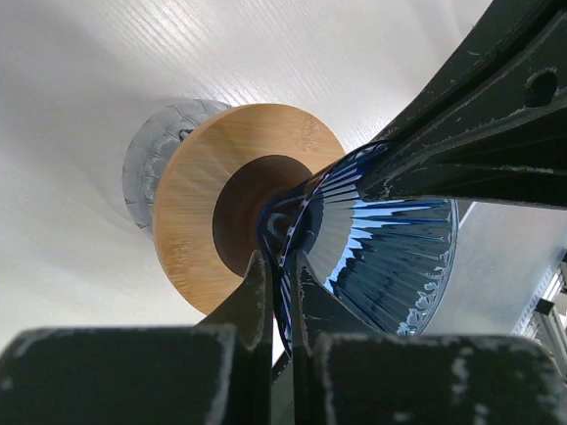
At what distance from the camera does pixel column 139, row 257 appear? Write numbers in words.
twenty-eight centimetres
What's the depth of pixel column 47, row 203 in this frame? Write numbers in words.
twenty-four centimetres
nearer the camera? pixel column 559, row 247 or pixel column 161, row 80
pixel column 161, row 80
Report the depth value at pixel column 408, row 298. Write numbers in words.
eighteen centimetres
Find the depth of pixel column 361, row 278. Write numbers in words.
nineteen centimetres
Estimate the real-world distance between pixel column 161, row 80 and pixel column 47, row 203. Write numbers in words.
eleven centimetres
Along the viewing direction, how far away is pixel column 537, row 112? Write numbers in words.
ten centimetres
